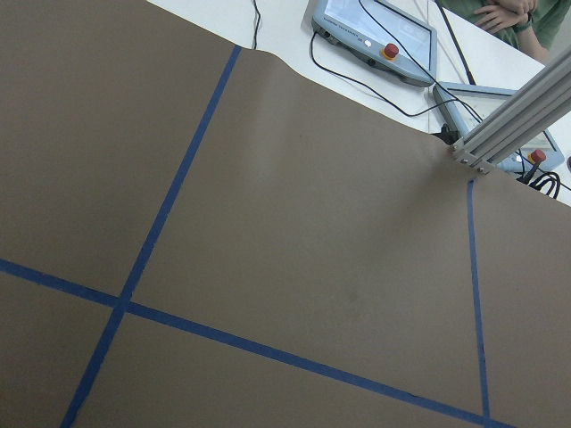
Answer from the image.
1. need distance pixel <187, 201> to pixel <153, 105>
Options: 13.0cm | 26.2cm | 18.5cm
13.0cm
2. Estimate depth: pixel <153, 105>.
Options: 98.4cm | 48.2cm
48.2cm
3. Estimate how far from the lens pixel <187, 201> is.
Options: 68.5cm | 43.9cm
43.9cm
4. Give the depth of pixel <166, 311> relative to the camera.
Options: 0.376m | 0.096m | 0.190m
0.376m
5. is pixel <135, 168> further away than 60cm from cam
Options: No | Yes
No
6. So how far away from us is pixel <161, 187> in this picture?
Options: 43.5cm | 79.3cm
43.5cm
